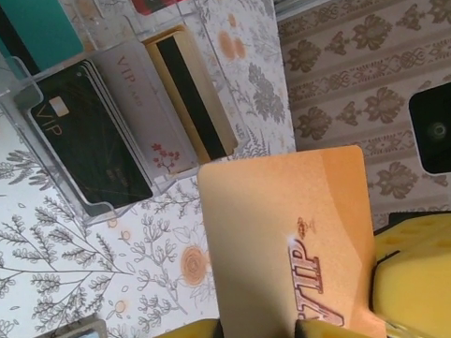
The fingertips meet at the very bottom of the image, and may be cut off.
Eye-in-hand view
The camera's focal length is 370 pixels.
what in-plane offset gets the end effector aligned with the orange card at (278, 221) in the wrist cam view
In cm, please. 0.4 to the right, then 2.8 up
Project the fingertip-to-orange card at (278, 221) vector onto the approach axis: how long is it (cm)? Number only. 1.0
